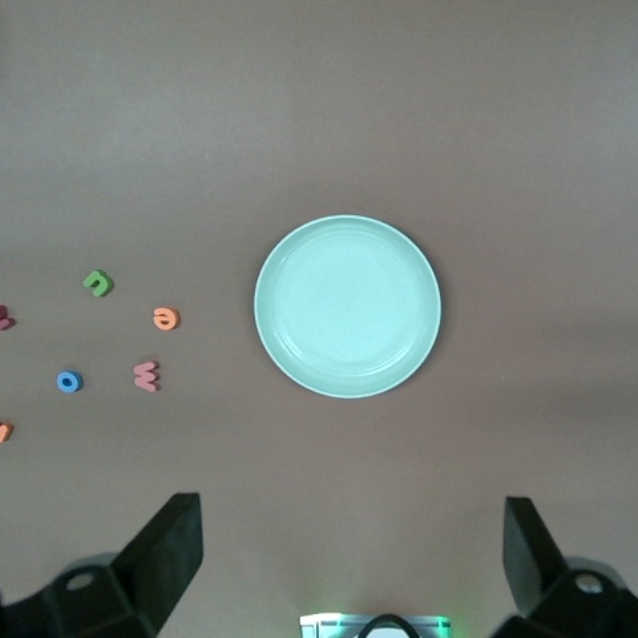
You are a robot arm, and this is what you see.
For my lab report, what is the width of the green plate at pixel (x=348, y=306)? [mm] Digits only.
199

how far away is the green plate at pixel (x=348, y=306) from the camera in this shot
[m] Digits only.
0.564

